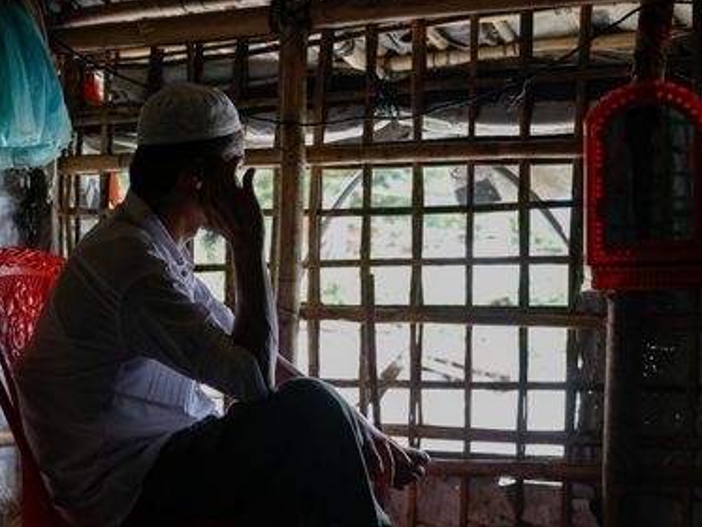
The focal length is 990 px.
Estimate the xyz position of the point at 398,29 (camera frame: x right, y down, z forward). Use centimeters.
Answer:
(17, -84, 362)

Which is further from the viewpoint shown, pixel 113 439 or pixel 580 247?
pixel 580 247

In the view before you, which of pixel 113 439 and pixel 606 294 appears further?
pixel 606 294

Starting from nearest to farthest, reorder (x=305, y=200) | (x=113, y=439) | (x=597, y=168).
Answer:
(x=113, y=439), (x=597, y=168), (x=305, y=200)

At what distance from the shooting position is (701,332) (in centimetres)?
294

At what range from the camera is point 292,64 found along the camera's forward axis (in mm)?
3509

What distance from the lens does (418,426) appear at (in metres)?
3.35

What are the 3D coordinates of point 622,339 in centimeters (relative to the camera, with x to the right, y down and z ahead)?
(82, 23, 293)

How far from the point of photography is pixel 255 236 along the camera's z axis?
209 cm

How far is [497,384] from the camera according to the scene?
3219mm

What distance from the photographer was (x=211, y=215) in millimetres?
2193

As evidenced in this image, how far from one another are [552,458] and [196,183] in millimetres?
1589

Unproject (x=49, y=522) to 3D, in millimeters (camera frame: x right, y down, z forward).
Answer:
(-642, 555, 2126)

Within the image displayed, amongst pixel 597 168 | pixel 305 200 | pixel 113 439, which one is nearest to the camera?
pixel 113 439

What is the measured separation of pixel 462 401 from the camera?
3304 millimetres

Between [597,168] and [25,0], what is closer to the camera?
[597,168]

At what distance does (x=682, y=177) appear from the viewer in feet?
9.30

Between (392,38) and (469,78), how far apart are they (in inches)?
14.9

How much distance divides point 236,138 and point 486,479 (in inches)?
61.9

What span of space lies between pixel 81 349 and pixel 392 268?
5.55 ft

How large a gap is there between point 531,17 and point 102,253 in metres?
1.87

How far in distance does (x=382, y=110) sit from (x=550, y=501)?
1505 mm

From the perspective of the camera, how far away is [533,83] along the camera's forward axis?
3.38 metres
